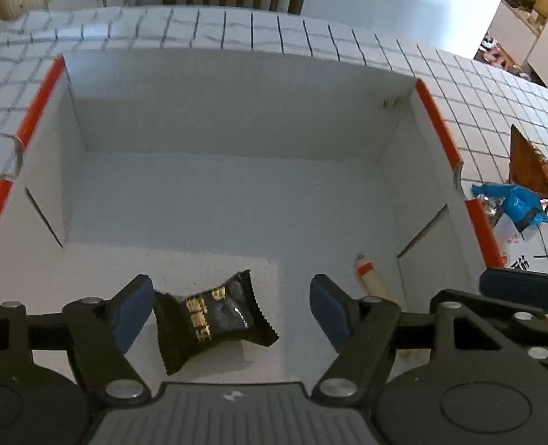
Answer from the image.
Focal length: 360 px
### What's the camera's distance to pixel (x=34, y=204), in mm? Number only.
182

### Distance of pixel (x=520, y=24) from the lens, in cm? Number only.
191.7

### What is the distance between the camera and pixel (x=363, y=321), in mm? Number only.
94

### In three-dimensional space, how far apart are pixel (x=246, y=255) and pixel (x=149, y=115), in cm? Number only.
12.9

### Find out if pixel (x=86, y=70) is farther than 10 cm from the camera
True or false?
true

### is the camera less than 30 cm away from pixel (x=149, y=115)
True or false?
true

